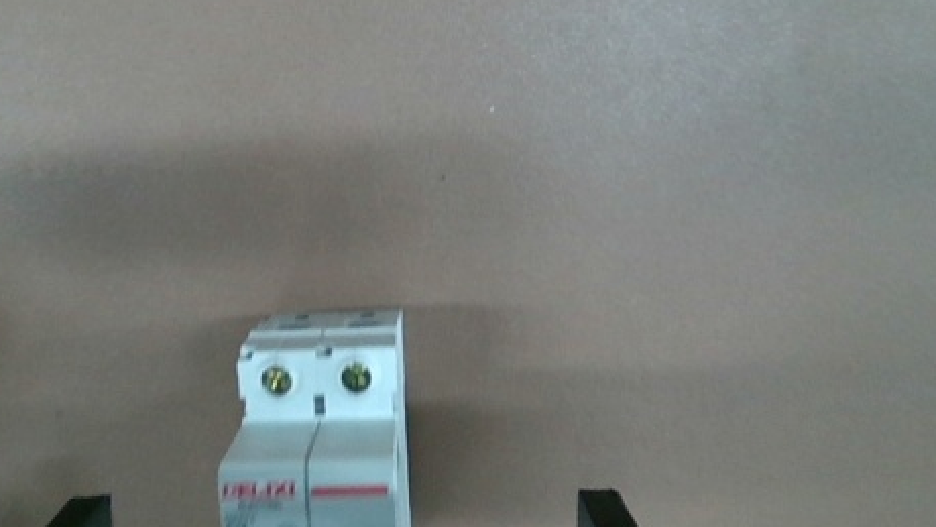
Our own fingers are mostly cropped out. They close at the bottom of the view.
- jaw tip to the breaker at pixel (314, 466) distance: 11 mm.
